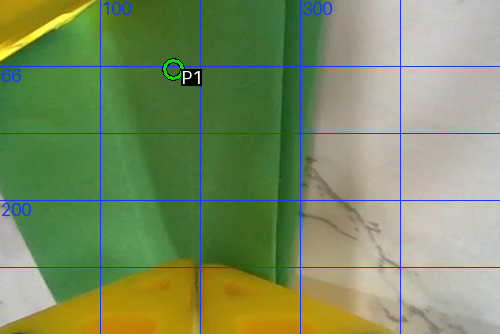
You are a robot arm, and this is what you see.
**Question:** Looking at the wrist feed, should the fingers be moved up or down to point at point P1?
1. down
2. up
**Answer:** 2

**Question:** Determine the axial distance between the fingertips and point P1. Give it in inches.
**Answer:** 0.5 in

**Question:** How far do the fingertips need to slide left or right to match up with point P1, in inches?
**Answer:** left 0.2 in

